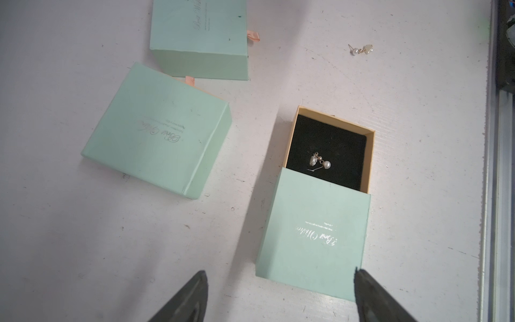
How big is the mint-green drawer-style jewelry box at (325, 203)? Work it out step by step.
Physical span ≈ 16.1 cm
Endpoints: (303, 288), (347, 121)
Span in pixels = √((347 - 303)² + (288 - 121)²) = 173 px
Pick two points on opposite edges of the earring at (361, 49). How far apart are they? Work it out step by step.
Physical span ≈ 3.0 cm
Endpoints: (350, 49), (372, 49)
Span in pixels = 372 - 350 = 22 px
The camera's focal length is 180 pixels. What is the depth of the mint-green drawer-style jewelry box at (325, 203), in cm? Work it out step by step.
Distance = focal length · physical span / span in pixels = 180 · 16.1 / 173 = 16.8 cm
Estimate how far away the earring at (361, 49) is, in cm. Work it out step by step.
Distance = focal length · physical span / span in pixels = 180 · 3.0 / 22 = 24.5 cm
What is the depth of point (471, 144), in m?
0.240
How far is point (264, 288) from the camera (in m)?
0.179
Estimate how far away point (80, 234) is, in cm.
16.8
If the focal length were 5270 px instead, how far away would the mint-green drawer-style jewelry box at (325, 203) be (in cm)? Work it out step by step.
Distance = focal length · physical span / span in pixels = 5270 · 16.1 / 173 = 490.4 cm
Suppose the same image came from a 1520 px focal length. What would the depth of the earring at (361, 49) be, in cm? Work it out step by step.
Distance = focal length · physical span / span in pixels = 1520 · 3.0 / 22 = 207.3 cm
